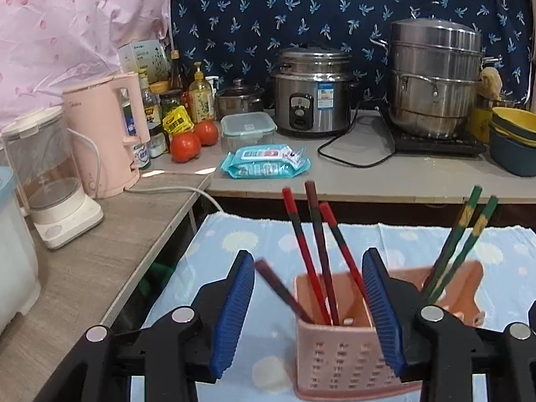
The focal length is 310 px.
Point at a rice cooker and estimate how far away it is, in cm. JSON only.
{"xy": [315, 83], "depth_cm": 83.7}
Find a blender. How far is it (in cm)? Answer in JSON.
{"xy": [56, 193], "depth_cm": 42.2}
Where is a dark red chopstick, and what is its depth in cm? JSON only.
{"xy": [290, 204], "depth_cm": 24.1}
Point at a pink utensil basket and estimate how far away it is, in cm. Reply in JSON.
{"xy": [340, 363], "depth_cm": 23.1}
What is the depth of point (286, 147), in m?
0.76
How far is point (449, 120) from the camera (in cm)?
76.9
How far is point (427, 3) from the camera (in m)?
0.93
